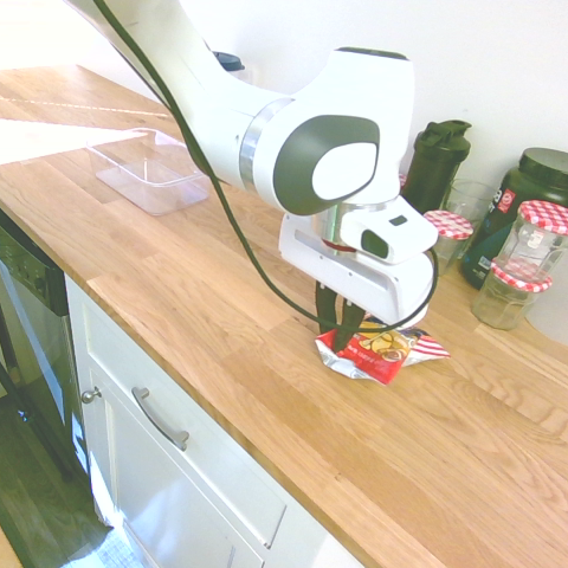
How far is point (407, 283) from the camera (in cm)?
43.5
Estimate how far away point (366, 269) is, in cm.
48.3
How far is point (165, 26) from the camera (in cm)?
35.5
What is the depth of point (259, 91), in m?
0.42
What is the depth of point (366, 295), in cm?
49.1
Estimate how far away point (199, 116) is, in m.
0.43
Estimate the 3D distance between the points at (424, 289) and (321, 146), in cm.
19.1
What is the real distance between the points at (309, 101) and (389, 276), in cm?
18.9
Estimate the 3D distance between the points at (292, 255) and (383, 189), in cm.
16.2
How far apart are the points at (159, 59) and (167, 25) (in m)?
0.03
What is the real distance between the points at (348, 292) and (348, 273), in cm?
2.3
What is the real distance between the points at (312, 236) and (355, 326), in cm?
11.5
